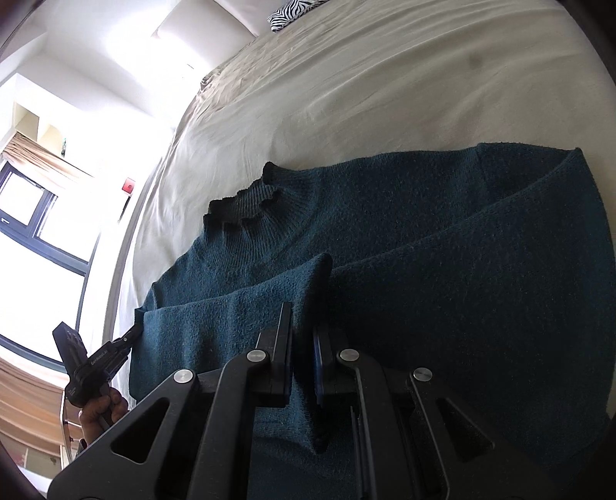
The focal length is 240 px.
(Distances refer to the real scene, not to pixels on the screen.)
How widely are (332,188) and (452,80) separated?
15.9cm

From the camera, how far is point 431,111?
0.147 m

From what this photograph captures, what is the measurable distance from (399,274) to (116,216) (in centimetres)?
287.6

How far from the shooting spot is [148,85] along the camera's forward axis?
139.5 centimetres

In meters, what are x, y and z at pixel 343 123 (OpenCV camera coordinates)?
(0.039, -0.115, 0.196)

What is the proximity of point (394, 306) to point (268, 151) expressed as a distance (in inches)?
8.48

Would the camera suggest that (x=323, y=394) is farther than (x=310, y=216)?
No

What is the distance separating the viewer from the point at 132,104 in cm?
153.9

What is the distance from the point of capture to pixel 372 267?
13.4 cm

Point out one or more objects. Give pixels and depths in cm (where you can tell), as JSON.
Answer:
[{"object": "dark teal knit sweater", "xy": [442, 269], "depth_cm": 10.7}, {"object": "window", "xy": [34, 215]}]

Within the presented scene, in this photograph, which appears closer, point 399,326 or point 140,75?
point 399,326

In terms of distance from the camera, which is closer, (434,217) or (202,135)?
(434,217)

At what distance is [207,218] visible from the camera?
9.97 inches

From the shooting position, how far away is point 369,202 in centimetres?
14.9

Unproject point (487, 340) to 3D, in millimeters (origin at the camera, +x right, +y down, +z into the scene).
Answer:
(89, 45, 80)

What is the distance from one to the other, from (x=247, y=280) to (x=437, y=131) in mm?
194

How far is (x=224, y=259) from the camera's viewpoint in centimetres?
22.1

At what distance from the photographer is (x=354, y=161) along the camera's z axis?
0.548 ft
